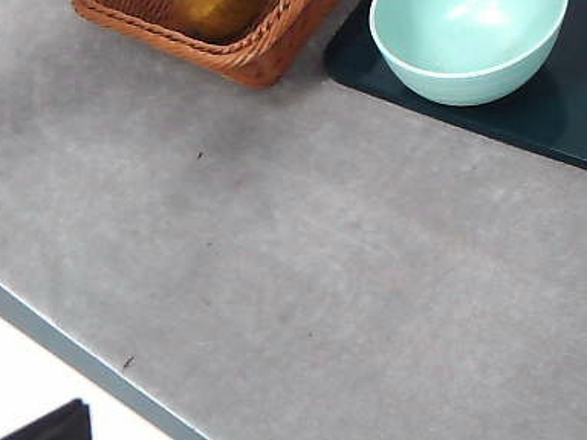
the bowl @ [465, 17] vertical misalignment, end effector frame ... up by 5.1 centimetres
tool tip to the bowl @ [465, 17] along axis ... 40.1 centimetres
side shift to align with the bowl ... right by 8.4 centimetres
